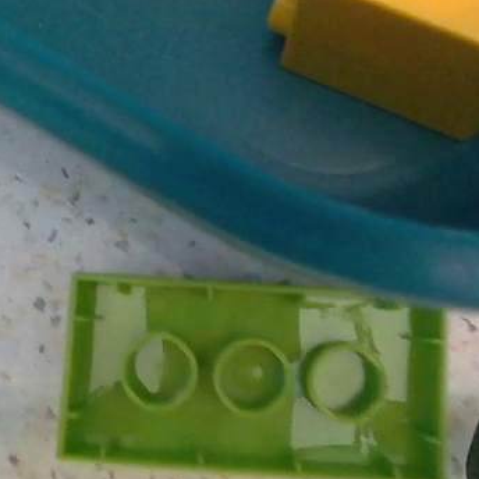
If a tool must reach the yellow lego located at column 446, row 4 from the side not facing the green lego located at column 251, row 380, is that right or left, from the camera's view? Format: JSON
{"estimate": "right"}

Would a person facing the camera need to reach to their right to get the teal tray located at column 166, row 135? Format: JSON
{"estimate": "yes"}

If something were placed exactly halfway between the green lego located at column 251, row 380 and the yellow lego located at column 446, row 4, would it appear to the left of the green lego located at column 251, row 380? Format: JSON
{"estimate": "no"}

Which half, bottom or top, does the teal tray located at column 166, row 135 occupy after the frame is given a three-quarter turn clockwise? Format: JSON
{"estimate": "bottom"}

